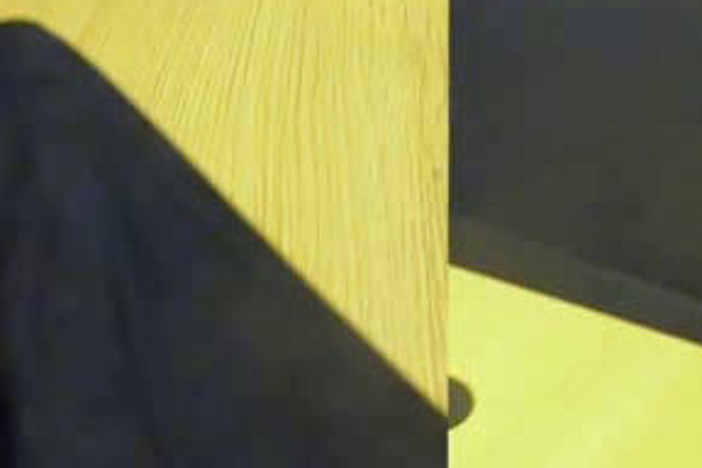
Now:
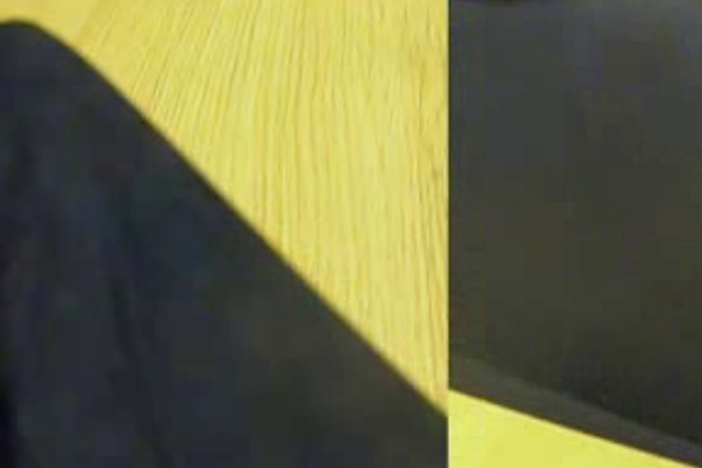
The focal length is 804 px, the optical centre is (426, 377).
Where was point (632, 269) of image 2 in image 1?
out of view
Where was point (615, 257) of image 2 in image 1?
out of view
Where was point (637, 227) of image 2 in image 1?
out of view
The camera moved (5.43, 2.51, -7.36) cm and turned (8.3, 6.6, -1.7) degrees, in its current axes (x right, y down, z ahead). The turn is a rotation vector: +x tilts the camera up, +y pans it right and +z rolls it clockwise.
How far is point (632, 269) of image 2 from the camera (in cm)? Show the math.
In image 1: out of view, so can't triangulate
Depth ≈ 55.6 cm
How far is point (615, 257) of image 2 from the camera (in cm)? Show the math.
In image 1: out of view, so can't triangulate
Depth ≈ 55.6 cm
